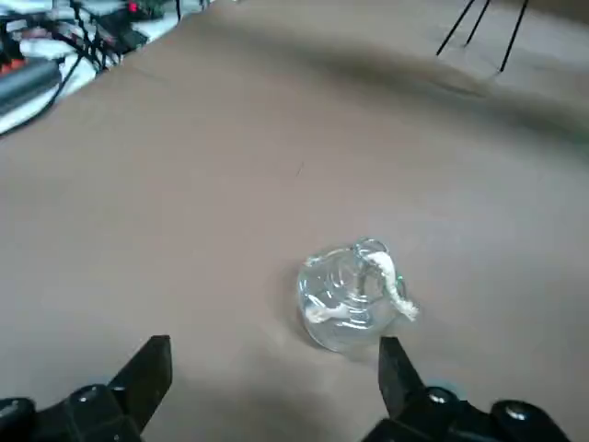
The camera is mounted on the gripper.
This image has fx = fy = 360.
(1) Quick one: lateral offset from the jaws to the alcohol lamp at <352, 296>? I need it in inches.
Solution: Right by 1.8 inches
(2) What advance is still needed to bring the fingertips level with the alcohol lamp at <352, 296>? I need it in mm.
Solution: Around 89 millimetres
